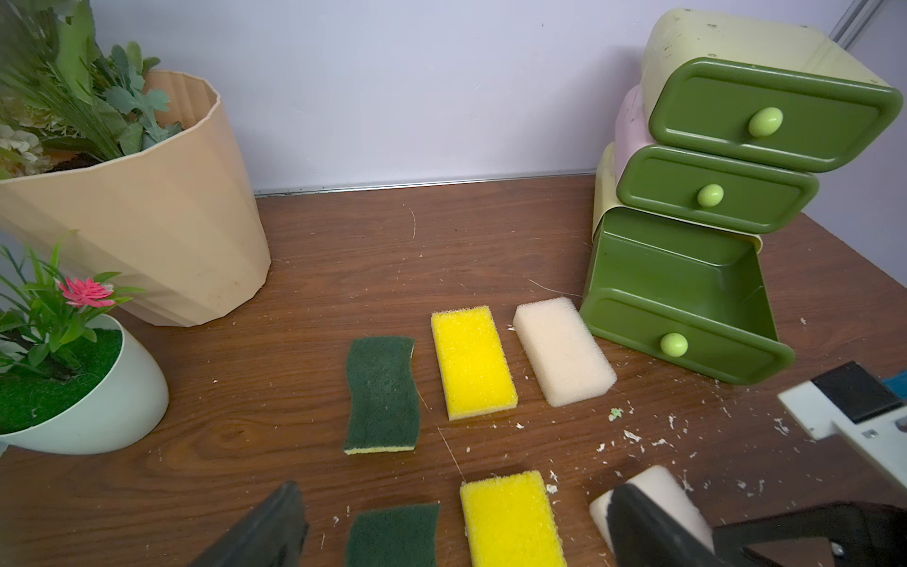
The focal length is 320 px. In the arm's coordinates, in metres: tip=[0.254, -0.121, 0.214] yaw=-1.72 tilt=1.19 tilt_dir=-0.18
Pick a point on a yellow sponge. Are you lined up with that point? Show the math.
Yellow sponge: at (480, 390)
Spot straight below the gripper: (432, 555)
Error right in the image ≈ 0.042 m
Error up in the image ≈ 0.125 m
Image right, in the arm's axes = (cos(yaw), sin(yaw)) = (cos(-1.72), sin(-1.72)) = (-0.149, -0.989)
Image up, in the arm's axes = (-sin(yaw), cos(yaw)) = (0.989, -0.149)
Move = error right · image right + error up · image up = 0.042 · (-0.149, -0.989) + 0.125 · (0.989, -0.149) = (0.117, -0.060) m
New position = tip + move = (0.254, -0.121) + (0.117, -0.060) = (0.371, -0.181) m
Length of the move = √(0.117² + (-0.060)²) = 0.131 m
Lined up (within 0.02 m)? 0.131 ≥ 0.02, so no
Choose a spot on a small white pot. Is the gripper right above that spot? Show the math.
Small white pot: at (121, 410)
Spot straight below the gripper: (432, 555)
Error right in the image ≈ -0.256 m
Error up in the image ≈ 0.085 m
Image right, in the arm's axes = (cos(yaw), sin(yaw)) = (cos(-1.72), sin(-1.72)) = (-0.149, -0.989)
Image up, in the arm's axes = (-sin(yaw), cos(yaw)) = (0.989, -0.149)
Move = error right · image right + error up · image up = -0.256 · (-0.149, -0.989) + 0.085 · (0.989, -0.149) = (0.122, 0.241) m
New position = tip + move = (0.254, -0.121) + (0.122, 0.241) = (0.376, 0.120) m
Length of the move = √(0.122² + 0.241²) = 0.270 m
Lined up (within 0.02 m)? 0.270 ≥ 0.02, so no
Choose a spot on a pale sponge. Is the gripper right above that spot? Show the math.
Pale sponge: at (574, 373)
Spot straight below the gripper: (432, 555)
Error right in the image ≈ 0.141 m
Error up in the image ≈ 0.144 m
Image right, in the arm's axes = (cos(yaw), sin(yaw)) = (cos(-1.72), sin(-1.72)) = (-0.149, -0.989)
Image up, in the arm's axes = (-sin(yaw), cos(yaw)) = (0.989, -0.149)
Move = error right · image right + error up · image up = 0.141 · (-0.149, -0.989) + 0.144 · (0.989, -0.149) = (0.121, -0.161) m
New position = tip + move = (0.254, -0.121) + (0.121, -0.161) = (0.375, -0.282) m
Length of the move = √(0.121² + (-0.161)²) = 0.201 m
Lined up (within 0.02 m)? 0.201 ≥ 0.02, so no
